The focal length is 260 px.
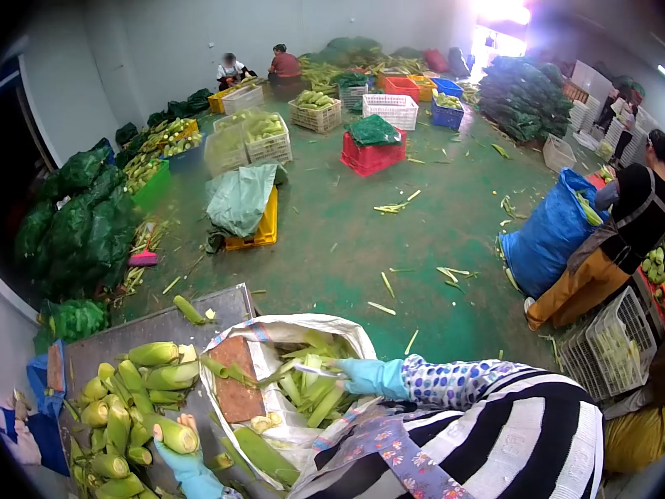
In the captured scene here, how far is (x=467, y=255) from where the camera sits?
5.777ft

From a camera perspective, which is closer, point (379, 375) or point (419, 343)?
point (379, 375)

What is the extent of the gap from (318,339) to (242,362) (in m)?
0.279

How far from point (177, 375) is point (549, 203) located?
2.110m

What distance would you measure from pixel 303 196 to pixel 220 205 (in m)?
0.770

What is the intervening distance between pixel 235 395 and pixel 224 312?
0.274 meters

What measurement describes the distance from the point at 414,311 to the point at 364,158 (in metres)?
1.422

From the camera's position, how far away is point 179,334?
0.699m

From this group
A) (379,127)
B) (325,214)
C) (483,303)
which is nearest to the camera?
(483,303)

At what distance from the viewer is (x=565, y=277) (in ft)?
3.468

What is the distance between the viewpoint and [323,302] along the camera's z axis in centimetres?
158.2

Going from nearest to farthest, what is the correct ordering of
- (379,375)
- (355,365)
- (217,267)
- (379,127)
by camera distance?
1. (379,375)
2. (355,365)
3. (217,267)
4. (379,127)

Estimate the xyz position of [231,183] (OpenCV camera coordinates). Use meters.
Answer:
(-0.799, -0.516, 1.870)

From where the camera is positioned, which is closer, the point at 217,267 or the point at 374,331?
the point at 374,331

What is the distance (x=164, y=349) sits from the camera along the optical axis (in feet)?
1.982

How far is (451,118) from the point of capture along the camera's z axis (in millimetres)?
2971

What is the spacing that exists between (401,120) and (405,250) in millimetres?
2086

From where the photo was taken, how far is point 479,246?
1.794 m

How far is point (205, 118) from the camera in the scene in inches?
178.98

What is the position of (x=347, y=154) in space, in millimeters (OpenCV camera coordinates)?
(139, -929, 2392)

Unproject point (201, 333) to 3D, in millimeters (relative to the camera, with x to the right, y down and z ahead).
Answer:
(-415, 263, 702)

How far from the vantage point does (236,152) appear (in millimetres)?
2423

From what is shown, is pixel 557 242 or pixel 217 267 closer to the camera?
pixel 557 242
